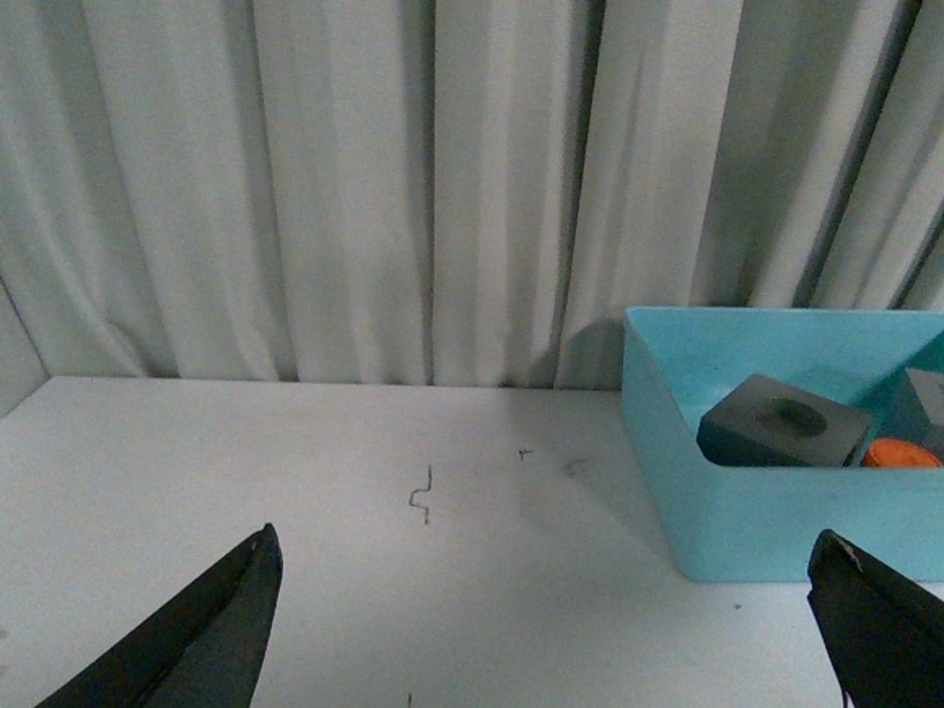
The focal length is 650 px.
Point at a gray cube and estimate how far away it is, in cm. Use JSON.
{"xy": [769, 423], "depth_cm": 45.3}
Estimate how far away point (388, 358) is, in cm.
63.6
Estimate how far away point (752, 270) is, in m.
0.58
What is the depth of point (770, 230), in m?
0.56
